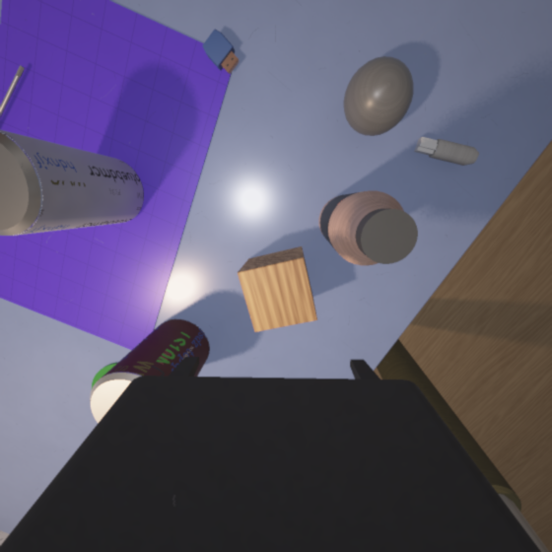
> Check if the ball seen at (x=379, y=96) is closer to camera than the bottle seen at (x=373, y=232).
A: Yes
B: No
B
> Depth to the can seen at (x=151, y=361), please.
A: 9.0 inches
B: 36.9 inches
C: 18.3 inches
D: 74.6 inches
A
> Which is farther out, point (x=290, y=246) or the cube seen at (x=277, y=290)?
A: the cube seen at (x=277, y=290)
B: point (x=290, y=246)
B
> Depth estimate for point (x=356, y=5), please.
A: 8.5 inches
B: 25.8 inches
C: 14.8 inches
A
> Can you estimate how far the cube seen at (x=277, y=290) is from the bottle seen at (x=373, y=232)?
A: 7.4 inches
B: 4.4 inches
B
> What is the distance between the camera and point (x=531, y=346)?
A: 22.6 inches
B: 39.6 inches
B
